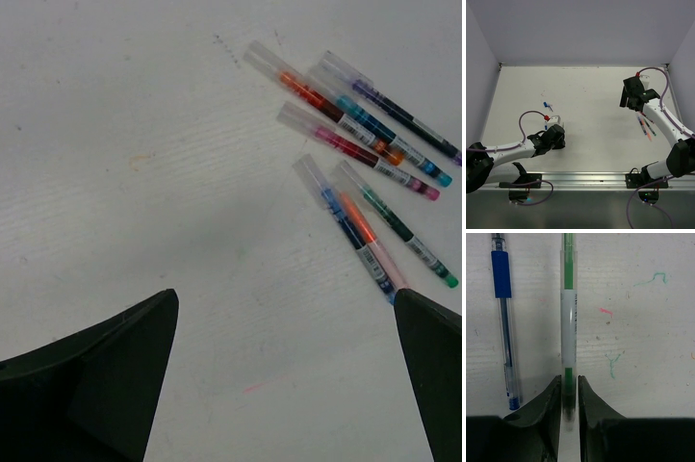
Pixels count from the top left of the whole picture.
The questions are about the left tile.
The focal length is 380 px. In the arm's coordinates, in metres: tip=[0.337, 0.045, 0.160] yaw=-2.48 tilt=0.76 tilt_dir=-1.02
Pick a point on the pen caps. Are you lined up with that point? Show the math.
Pen caps: at (263, 57)
Where the gripper would land, going straight down: (266, 237)
Gap right in the picture ≈ -0.002 m
Gap up in the picture ≈ 0.134 m
Picture right, in the arm's axes = (cos(yaw), sin(yaw)) = (cos(-2.48), sin(-2.48)) = (-0.789, -0.614)
Picture up, in the arm's axes = (-sin(yaw), cos(yaw)) = (0.614, -0.789)
Move = gap right × picture right + gap up × picture up = -0.002 × (-0.789, -0.614) + 0.134 × (0.614, -0.789) = (0.084, -0.104) m
Target = tip + move = (0.337, 0.045) + (0.084, -0.104) = (0.421, -0.059) m
Distance to move = √(0.084² + (-0.104)²) = 0.134 m
Lined up (within 0.02 m)? 0.134 ≥ 0.02, so no
